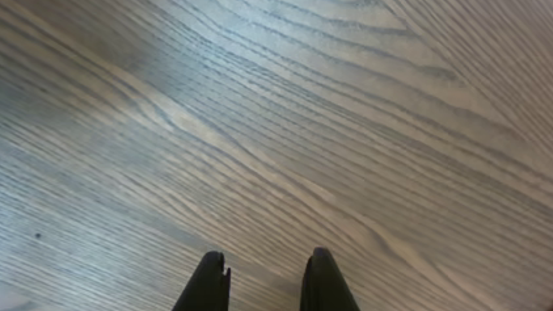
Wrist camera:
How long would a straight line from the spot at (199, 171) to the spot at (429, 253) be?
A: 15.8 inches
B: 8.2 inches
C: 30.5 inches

B

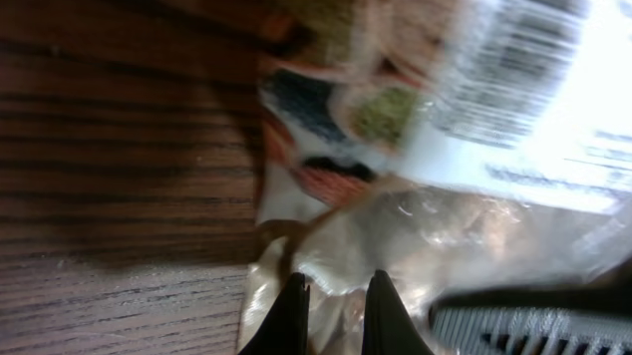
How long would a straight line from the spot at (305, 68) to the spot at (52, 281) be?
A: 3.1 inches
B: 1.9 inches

A

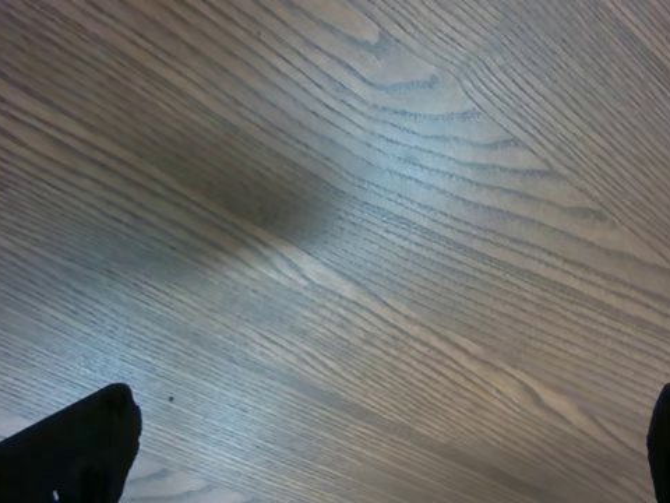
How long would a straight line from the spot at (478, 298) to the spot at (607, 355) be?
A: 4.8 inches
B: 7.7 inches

A

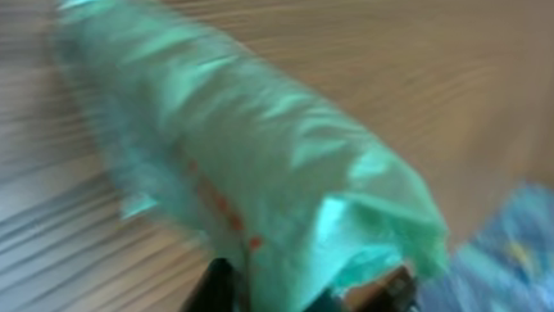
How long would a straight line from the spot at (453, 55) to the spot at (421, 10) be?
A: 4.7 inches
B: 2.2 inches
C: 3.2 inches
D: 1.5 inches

C

